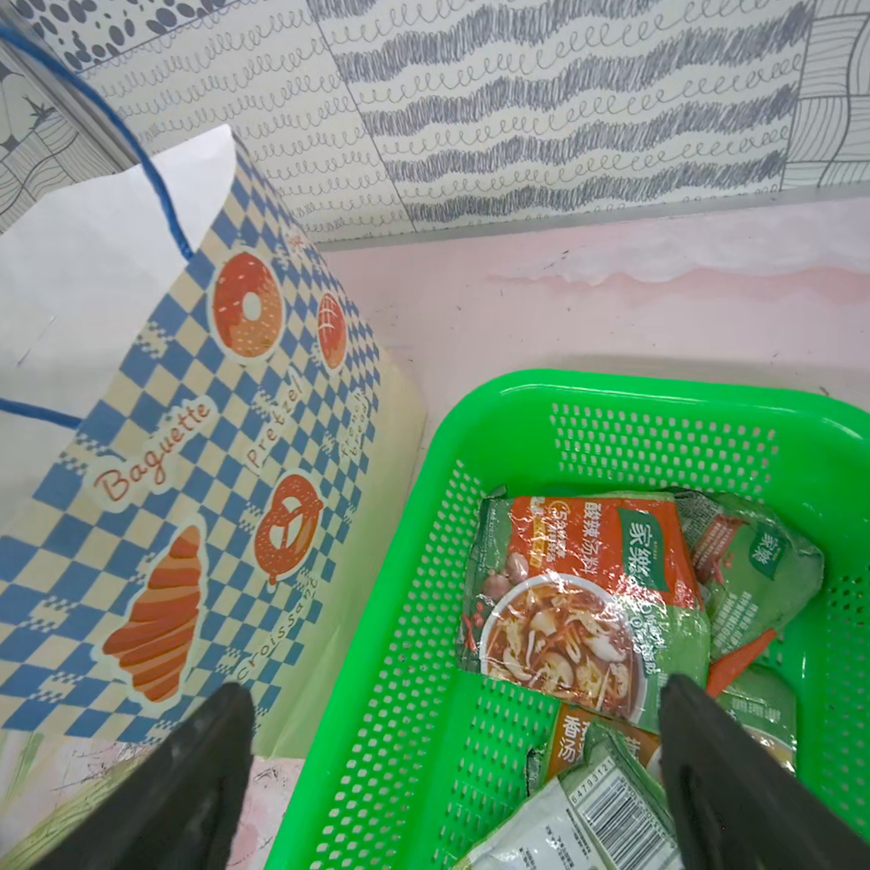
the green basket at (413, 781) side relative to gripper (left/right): left
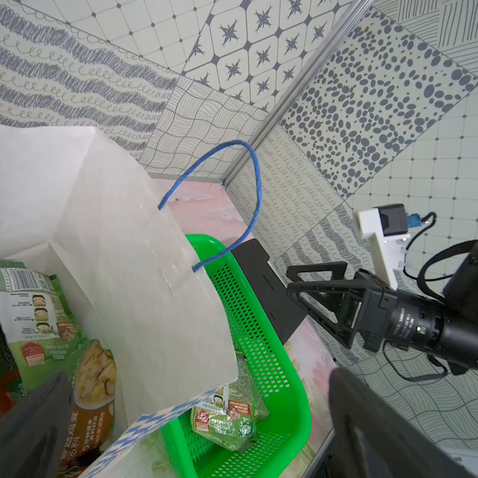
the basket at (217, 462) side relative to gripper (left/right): right
